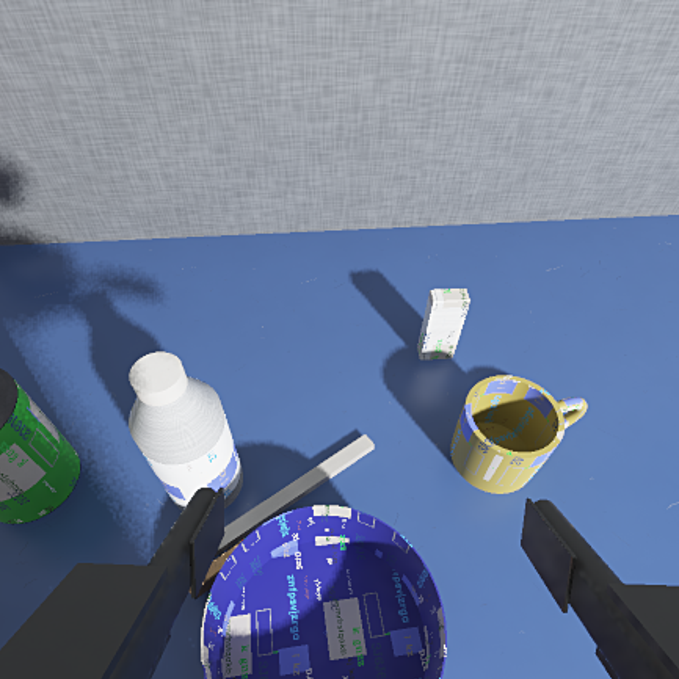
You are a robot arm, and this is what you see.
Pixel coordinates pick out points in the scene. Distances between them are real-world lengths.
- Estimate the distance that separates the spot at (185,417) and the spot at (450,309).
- 24.3 cm
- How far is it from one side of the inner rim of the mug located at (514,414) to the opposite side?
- 6.4 cm
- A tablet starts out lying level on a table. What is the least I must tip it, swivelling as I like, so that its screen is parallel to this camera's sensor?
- 41°
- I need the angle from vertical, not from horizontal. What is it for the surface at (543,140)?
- 0°
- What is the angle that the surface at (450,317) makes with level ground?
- 90°
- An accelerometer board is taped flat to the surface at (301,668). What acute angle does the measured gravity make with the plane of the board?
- 90°
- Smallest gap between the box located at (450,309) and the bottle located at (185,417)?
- 19.6 cm
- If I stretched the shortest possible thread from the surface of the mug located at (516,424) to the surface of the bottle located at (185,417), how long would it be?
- 17.3 cm
